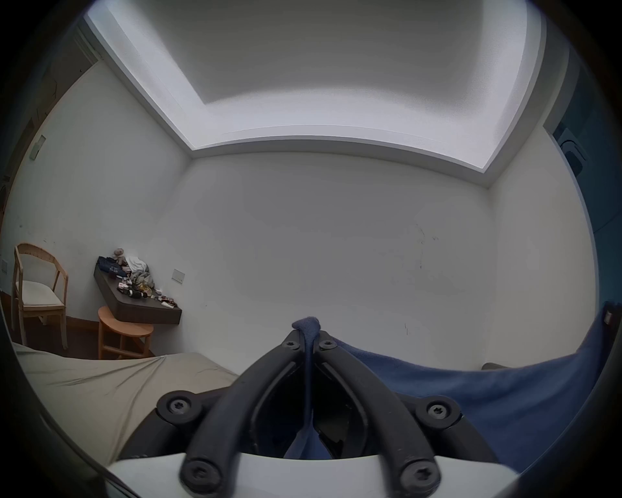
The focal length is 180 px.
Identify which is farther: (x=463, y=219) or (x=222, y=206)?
(x=222, y=206)

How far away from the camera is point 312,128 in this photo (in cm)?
143.9

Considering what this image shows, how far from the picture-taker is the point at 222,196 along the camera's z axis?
1.54 metres

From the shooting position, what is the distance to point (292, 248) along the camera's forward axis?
123.7cm

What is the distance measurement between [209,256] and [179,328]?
69.1 cm

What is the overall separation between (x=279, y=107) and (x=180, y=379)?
217.6 cm

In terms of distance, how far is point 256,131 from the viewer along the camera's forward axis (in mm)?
1586

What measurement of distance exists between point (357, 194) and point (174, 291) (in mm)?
1745

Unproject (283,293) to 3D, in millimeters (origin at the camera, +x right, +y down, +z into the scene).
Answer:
(-179, 281, 1151)

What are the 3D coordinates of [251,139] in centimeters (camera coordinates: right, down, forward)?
(-58.0, -107.5, 153.7)

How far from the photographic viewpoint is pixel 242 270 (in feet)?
4.14

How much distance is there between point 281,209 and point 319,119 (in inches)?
35.33

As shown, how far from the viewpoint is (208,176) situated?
1700 mm

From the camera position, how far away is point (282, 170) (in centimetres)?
148.5

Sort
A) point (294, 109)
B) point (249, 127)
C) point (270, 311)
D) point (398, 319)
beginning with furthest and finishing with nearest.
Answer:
point (249, 127), point (294, 109), point (270, 311), point (398, 319)

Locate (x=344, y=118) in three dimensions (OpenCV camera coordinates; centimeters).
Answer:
(28.4, -111.1, 129.3)

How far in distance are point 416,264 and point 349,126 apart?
125.8 cm

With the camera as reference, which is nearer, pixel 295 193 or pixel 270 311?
pixel 270 311

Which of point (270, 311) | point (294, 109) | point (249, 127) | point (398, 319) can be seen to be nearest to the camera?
point (398, 319)

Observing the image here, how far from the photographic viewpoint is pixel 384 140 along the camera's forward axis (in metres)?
1.24

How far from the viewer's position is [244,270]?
1.26 meters

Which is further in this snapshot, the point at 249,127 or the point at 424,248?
the point at 249,127

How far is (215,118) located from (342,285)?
2127 mm
